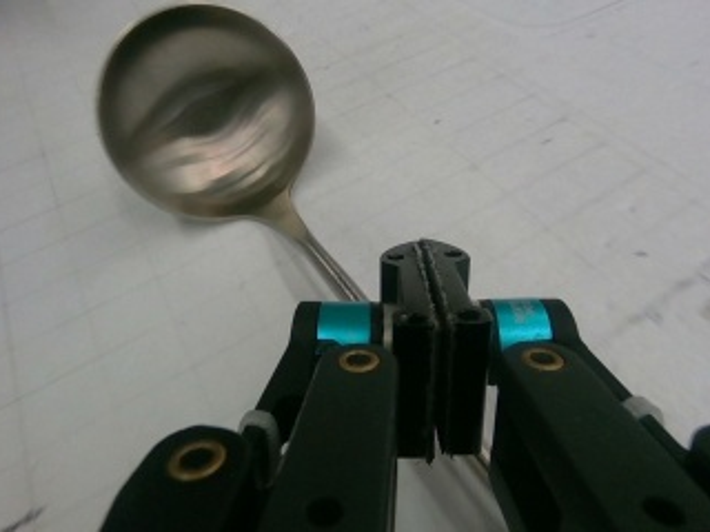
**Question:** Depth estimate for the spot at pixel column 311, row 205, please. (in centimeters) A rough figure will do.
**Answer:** Close to 18 centimeters.

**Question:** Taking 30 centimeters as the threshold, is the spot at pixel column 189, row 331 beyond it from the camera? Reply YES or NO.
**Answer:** NO

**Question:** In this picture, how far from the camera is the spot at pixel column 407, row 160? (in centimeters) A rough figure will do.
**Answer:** The spot at pixel column 407, row 160 sits about 19 centimeters away.

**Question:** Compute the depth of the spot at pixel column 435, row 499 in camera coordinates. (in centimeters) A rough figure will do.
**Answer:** Approximately 11 centimeters.

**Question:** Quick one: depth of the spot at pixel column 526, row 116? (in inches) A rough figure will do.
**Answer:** That's 8 inches.

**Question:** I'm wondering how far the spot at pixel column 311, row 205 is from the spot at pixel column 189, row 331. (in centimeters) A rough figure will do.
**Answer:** roughly 6 centimeters

